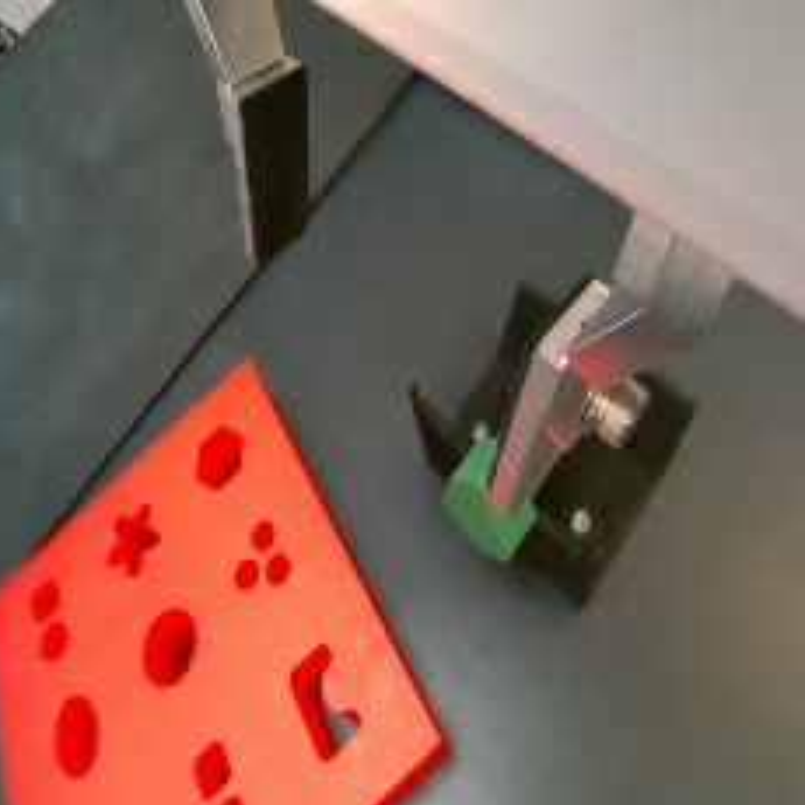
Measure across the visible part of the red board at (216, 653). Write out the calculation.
Physical size ≈ 23.8 cm
Edge pixels: (4, 761), (360, 581)
Size in the image = sqrt((360 - 4)^2 + (761 - 581)^2) = 399 px
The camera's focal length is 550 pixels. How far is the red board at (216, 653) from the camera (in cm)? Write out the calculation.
Depth = focal length * physical size / size in the image = 550 * 23.8 / 399 = 32.8 cm
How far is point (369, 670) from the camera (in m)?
0.293
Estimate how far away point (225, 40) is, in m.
0.135
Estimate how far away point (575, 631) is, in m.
0.317
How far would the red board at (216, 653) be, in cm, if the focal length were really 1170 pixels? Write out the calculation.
Depth = focal length * physical size / size in the image = 1170 * 23.8 / 399 = 69.8 cm
